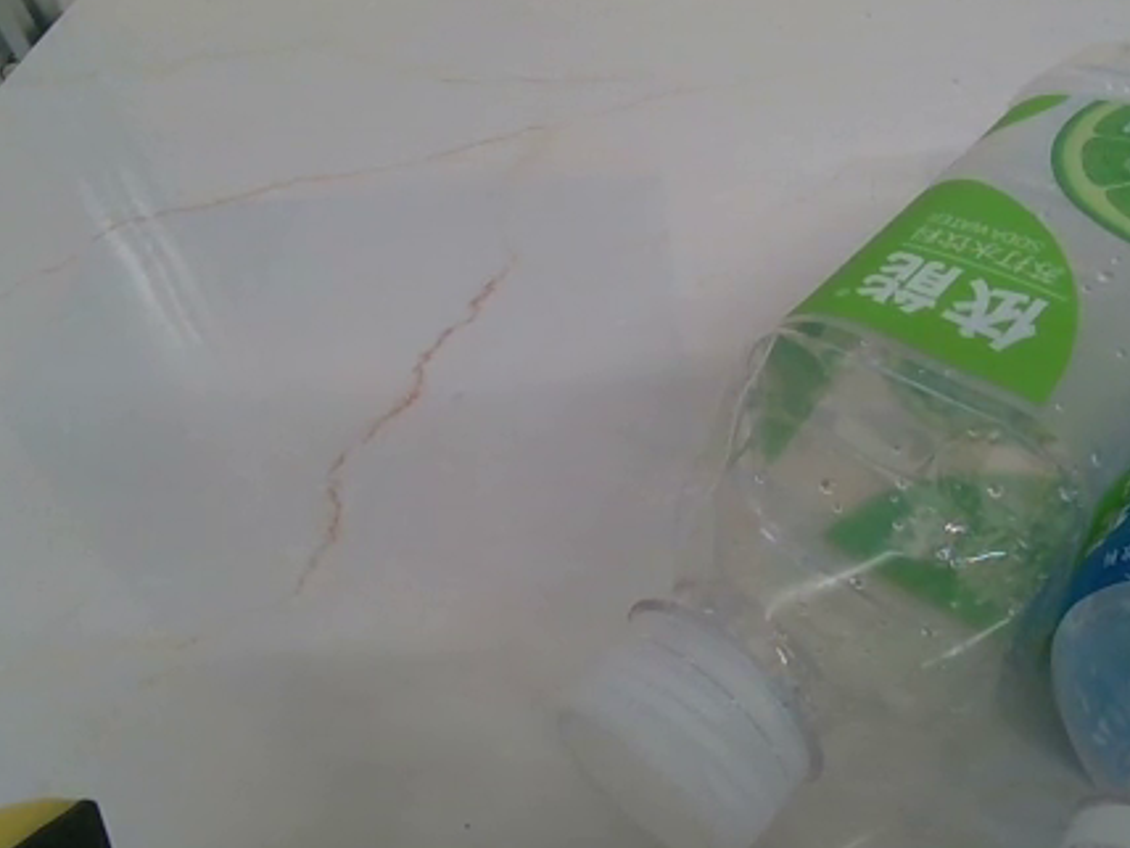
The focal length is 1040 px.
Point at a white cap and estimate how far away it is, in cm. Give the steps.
Position in the image: (679, 727)
Opposite edges: (597, 663), (783, 807)
Span in the image = sqrt((783 - 597)**2 + (807 - 663)**2) = 235 px
Real span ~ 2.9 cm
Distance from the camera = focal length * real span / span in the image = 1040 * 2.9 / 235 = 12.8 cm
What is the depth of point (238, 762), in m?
0.178
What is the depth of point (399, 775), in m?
0.172
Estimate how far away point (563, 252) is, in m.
0.259
